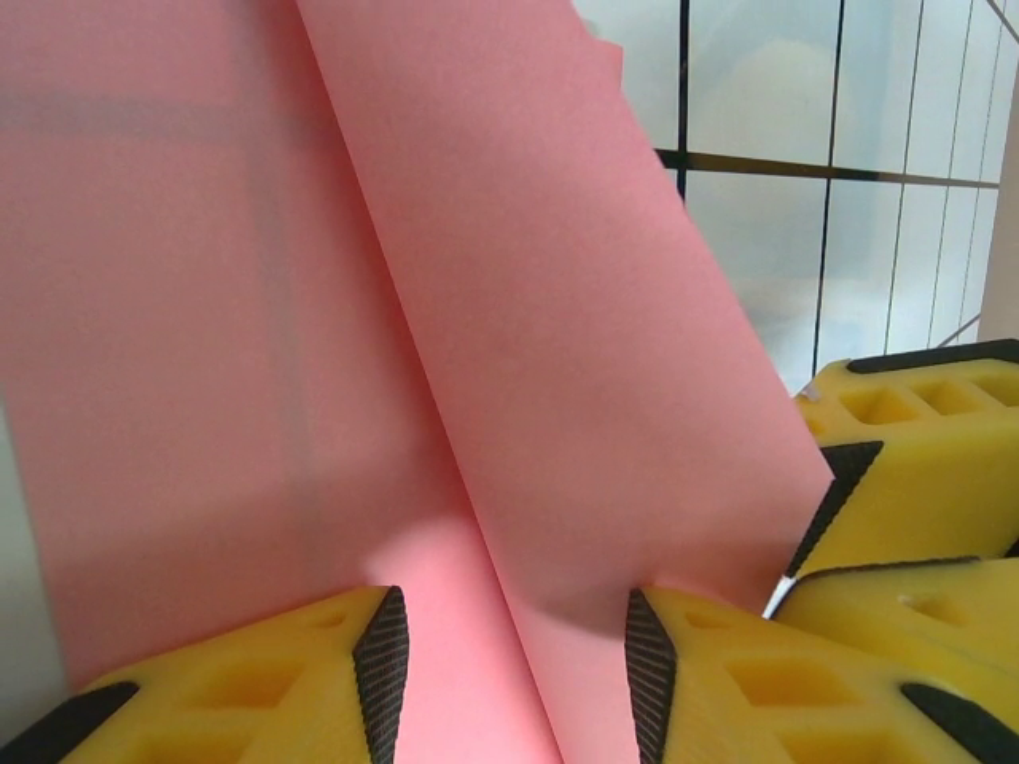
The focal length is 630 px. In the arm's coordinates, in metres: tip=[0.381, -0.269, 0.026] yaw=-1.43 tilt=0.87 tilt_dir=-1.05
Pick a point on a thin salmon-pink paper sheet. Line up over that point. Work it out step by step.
Thin salmon-pink paper sheet: pixel (231, 430)
Where the gripper would land: (439, 578)
Error right in the picture ≈ -0.033 m
Error up in the picture ≈ 0.031 m
Picture right, in the arm's axes = (cos(yaw), sin(yaw)) = (cos(-1.43), sin(-1.43)) = (0.140, -0.990)
Picture up, in the arm's axes = (-sin(yaw), cos(yaw)) = (0.990, 0.140)
Move = error right × picture right + error up × picture up = -0.033 × (0.140, -0.990) + 0.031 × (0.990, 0.140) = (0.026, 0.037) m
Target = tip + move = (0.381, -0.269) + (0.026, 0.037) = (0.407, -0.232) m
Length of the move = √(0.026² + 0.037²) = 0.045 m
Lined up to begin with (within 0.02 m)? 0.045 ≥ 0.02, so no
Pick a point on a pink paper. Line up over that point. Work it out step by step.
Pink paper: pixel (628, 436)
Where the gripper would land: (439, 578)
Error right in the picture ≈ 0.010 m
Error up in the picture ≈ 0.027 m
Picture right, in the arm's axes = (cos(yaw), sin(yaw)) = (cos(-1.43), sin(-1.43)) = (0.140, -0.990)
Picture up, in the arm's axes = (-sin(yaw), cos(yaw)) = (0.990, 0.140)
Move = error right × picture right + error up × picture up = 0.010 × (0.140, -0.990) + 0.027 × (0.990, 0.140) = (0.028, -0.006) m
Target = tip + move = (0.381, -0.269) + (0.028, -0.006) = (0.409, -0.275) m
Length of the move = √(0.028² + (-0.006)²) = 0.029 m
Lined up to begin with (within 0.02 m)? 0.029 ≥ 0.02, so no
